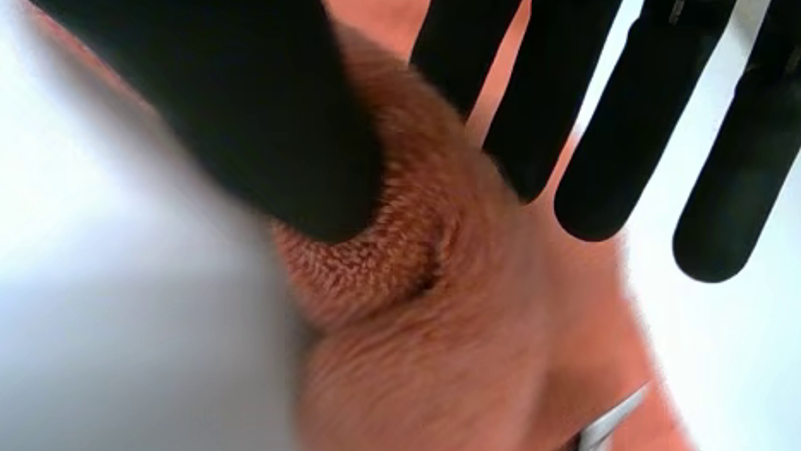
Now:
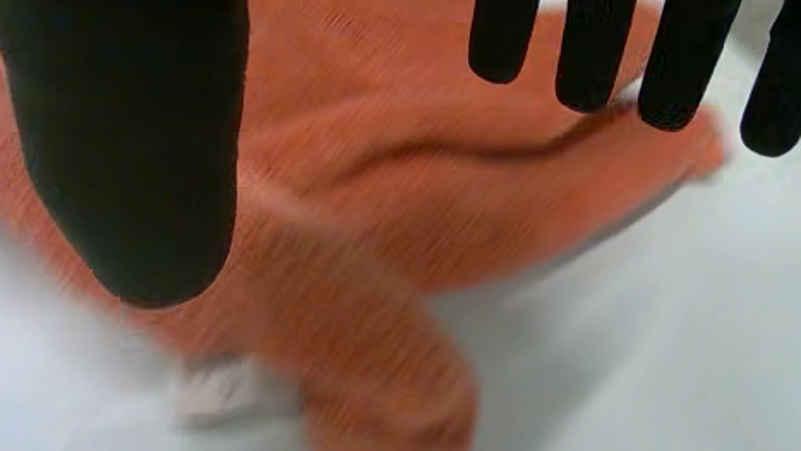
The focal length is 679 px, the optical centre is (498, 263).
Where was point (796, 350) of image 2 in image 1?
out of view
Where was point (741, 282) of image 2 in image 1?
out of view
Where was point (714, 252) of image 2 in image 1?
out of view
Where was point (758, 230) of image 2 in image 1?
out of view
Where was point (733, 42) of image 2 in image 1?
out of view
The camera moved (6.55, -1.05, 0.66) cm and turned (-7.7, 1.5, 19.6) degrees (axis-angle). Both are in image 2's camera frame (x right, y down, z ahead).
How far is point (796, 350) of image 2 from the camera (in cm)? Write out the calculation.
In image 1: out of view, so can't triangulate
Depth ≈ 34.2 cm
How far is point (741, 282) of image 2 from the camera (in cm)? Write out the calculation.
In image 1: out of view, so can't triangulate
Depth ≈ 35.4 cm
